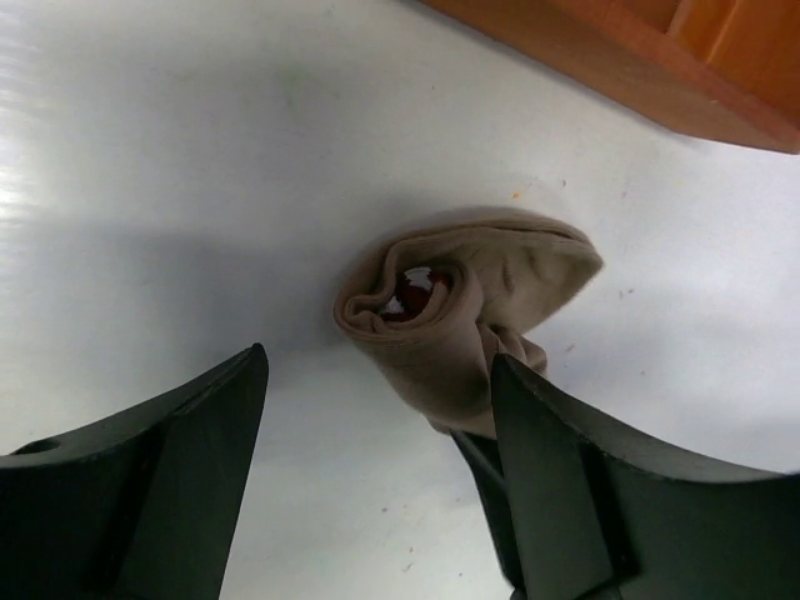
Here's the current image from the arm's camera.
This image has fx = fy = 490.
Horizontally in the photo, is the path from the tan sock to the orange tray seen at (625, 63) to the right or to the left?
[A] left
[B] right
B
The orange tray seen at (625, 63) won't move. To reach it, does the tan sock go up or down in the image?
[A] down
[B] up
B
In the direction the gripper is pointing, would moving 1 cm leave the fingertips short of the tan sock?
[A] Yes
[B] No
A
